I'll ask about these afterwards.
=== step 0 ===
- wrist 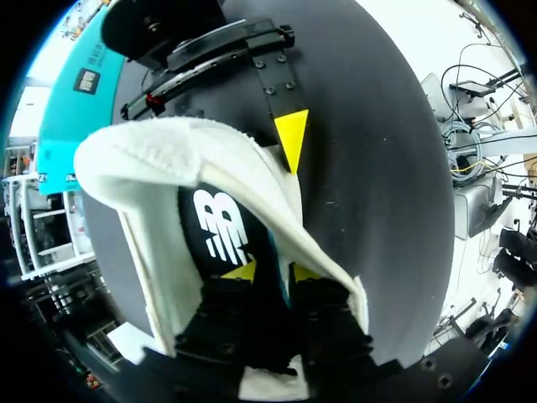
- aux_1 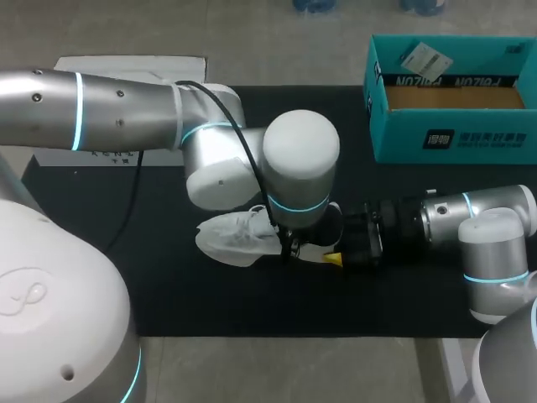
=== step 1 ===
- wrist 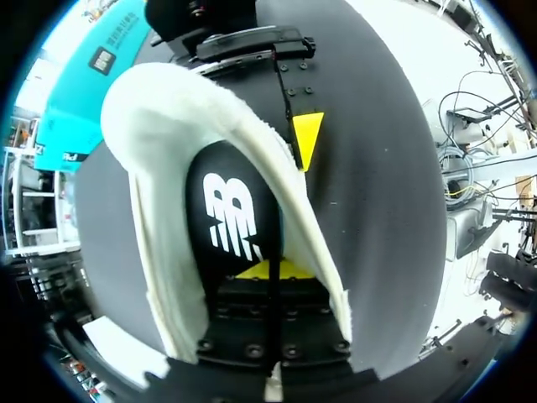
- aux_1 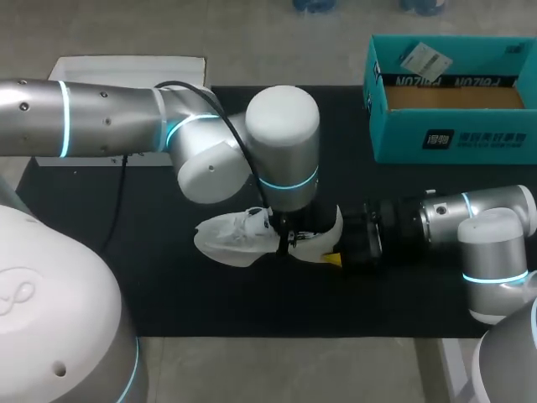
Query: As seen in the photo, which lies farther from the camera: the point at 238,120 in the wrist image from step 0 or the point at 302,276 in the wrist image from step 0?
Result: The point at 238,120 in the wrist image from step 0, it's more distant.
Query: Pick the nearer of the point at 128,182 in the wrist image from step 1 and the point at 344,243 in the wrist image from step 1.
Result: The point at 344,243 in the wrist image from step 1, it seems.
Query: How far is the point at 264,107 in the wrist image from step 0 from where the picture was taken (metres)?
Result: Maybe 0.129 m.
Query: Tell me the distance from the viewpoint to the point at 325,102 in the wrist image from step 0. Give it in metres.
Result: The camera is 0.117 m from the point at 325,102 in the wrist image from step 0.
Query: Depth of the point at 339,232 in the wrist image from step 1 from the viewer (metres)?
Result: The camera is 0.129 m from the point at 339,232 in the wrist image from step 1.
